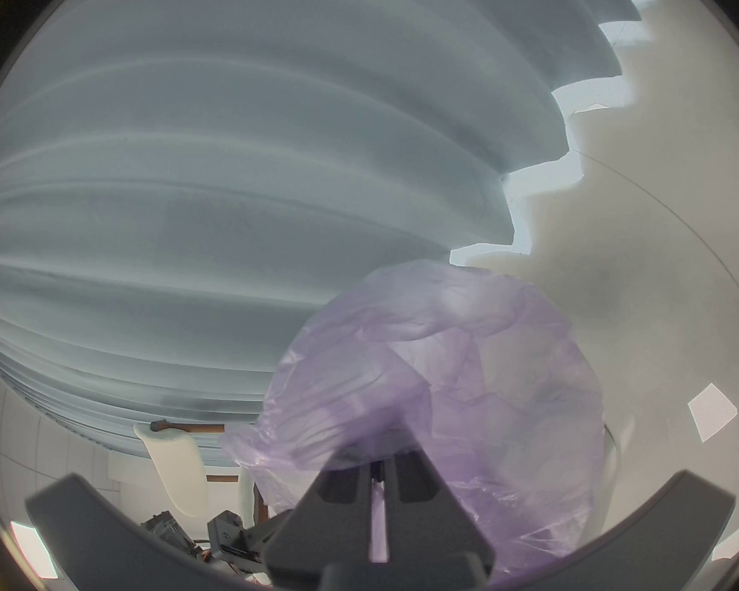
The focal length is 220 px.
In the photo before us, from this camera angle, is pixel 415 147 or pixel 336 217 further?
pixel 336 217

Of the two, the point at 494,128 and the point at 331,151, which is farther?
the point at 494,128

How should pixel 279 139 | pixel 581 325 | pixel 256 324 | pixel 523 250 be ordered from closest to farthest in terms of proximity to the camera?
pixel 279 139, pixel 581 325, pixel 523 250, pixel 256 324

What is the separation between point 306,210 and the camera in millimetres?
329

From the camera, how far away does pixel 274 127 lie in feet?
0.541

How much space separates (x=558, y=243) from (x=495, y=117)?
20.6 cm

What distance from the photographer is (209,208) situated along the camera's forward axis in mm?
270

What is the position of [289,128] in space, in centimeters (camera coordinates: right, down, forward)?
(-7.5, -15.4, 17.0)

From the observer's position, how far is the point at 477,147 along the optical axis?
290 millimetres

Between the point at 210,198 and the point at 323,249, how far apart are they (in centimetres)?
19.1

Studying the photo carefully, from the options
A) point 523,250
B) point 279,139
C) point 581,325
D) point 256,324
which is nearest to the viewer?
point 279,139

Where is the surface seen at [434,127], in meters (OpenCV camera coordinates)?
(0.085, -0.231, 0.251)

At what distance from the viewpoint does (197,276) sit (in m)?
0.275

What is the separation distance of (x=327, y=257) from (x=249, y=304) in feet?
0.681

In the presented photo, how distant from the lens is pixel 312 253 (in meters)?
0.343

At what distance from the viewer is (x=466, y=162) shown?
10.39 inches

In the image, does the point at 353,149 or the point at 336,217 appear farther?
the point at 336,217

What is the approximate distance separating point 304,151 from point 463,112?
0.226 meters

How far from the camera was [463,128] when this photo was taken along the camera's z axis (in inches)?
10.36

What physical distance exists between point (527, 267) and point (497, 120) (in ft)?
0.758

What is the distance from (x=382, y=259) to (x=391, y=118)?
227 millimetres

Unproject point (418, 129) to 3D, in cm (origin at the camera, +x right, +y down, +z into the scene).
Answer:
(5.8, -20.5, 23.2)

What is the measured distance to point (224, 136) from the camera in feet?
0.527
